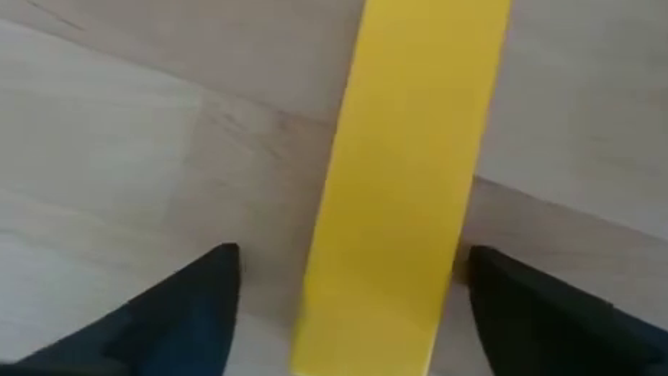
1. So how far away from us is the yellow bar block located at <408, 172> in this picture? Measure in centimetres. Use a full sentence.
The yellow bar block located at <408, 172> sits 9 cm from the camera.
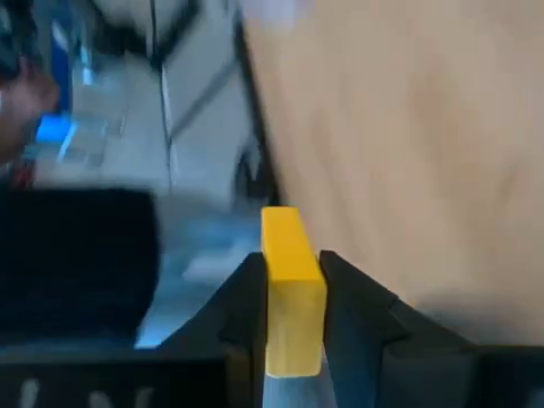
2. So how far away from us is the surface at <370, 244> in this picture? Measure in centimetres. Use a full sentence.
The surface at <370, 244> sits 35 cm from the camera.
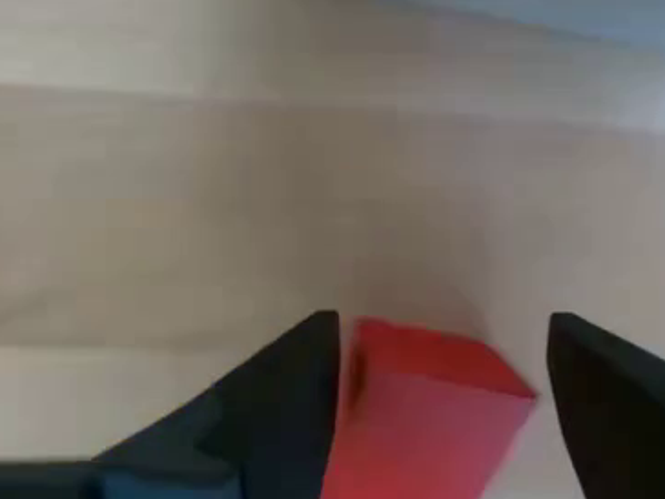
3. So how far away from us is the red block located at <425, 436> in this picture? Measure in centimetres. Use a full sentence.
The red block located at <425, 436> sits 10 cm from the camera.
